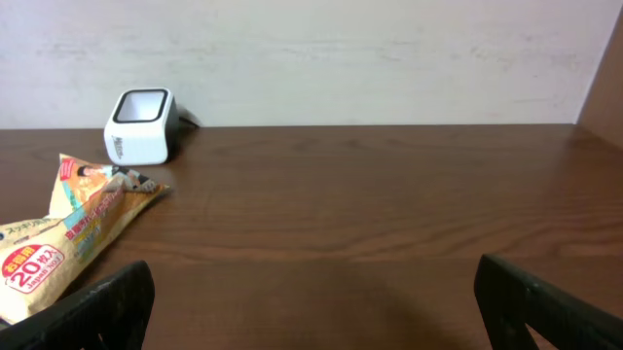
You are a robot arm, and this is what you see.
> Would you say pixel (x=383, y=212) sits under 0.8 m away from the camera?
Yes
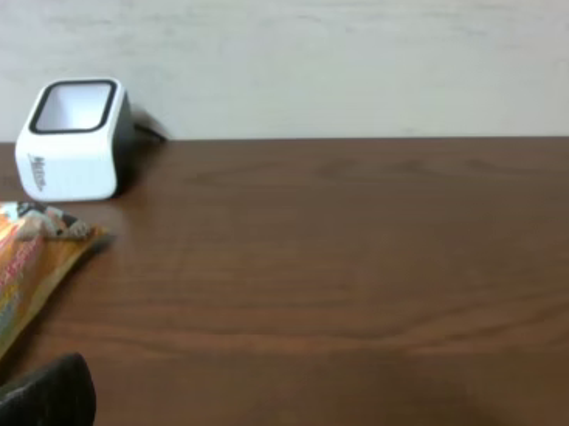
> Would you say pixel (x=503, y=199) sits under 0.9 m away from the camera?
Yes
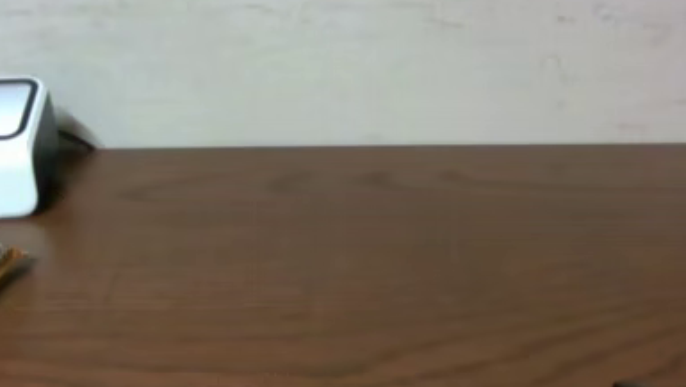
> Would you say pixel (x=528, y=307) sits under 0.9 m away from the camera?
Yes
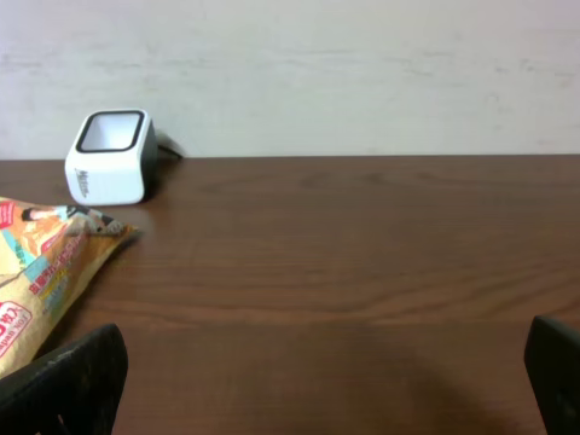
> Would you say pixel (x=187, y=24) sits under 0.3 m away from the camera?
No
